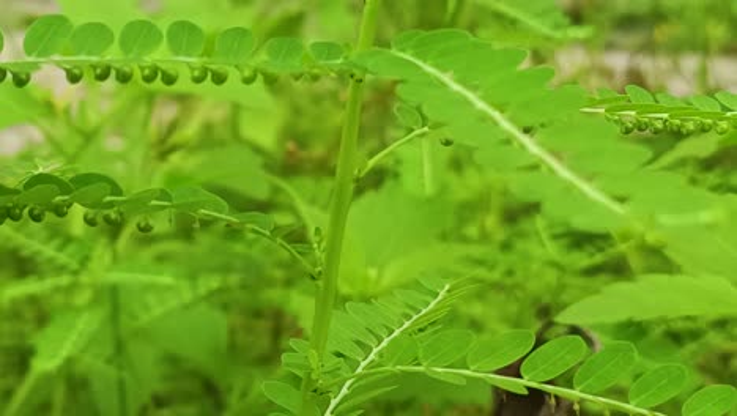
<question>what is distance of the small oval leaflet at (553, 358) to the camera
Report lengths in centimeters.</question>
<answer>23.6 centimeters</answer>
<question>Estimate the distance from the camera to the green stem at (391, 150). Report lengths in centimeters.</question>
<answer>24.2 centimeters</answer>
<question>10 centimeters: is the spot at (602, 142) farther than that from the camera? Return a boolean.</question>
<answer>True</answer>
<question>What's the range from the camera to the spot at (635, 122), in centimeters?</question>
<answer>22.8 centimeters</answer>
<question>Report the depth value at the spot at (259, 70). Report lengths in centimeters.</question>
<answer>22.7 centimeters</answer>
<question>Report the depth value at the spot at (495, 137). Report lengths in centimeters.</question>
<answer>20.6 centimeters</answer>
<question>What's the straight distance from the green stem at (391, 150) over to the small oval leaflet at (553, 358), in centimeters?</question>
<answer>3.2 centimeters</answer>
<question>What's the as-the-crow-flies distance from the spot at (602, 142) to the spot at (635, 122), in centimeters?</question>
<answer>2.6 centimeters</answer>
